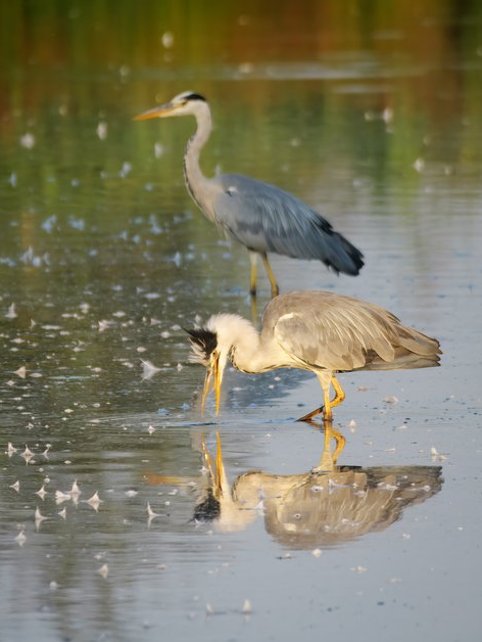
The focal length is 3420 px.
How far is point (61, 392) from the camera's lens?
21.2 meters

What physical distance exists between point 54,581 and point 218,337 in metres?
5.07

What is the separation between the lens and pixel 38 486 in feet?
55.9

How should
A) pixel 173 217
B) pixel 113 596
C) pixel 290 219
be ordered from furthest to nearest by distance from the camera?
pixel 173 217 > pixel 290 219 > pixel 113 596

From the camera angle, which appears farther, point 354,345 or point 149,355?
point 149,355

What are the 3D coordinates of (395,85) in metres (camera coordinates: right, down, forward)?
(2.60, -3.95, 57.44)

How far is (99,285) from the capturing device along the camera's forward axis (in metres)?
28.4

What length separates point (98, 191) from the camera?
38.6m

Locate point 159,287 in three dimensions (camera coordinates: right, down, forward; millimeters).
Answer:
(-669, -273, 28171)

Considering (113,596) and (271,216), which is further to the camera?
(271,216)

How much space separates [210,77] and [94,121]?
939 centimetres

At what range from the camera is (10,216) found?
116 feet

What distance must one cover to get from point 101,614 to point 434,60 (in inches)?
2038

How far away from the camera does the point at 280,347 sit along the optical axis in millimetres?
19531

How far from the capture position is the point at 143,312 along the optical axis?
26.4 m

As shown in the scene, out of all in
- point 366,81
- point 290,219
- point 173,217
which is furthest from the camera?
point 366,81

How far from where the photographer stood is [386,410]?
20266mm

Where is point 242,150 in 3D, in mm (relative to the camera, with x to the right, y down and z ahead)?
(20, -2217, 44592)

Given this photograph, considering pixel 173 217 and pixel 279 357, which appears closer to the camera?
pixel 279 357

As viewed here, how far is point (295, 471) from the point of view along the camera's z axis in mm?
17516

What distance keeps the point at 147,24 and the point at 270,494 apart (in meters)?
61.7

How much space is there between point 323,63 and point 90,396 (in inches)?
1703

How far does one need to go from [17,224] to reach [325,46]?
3639cm
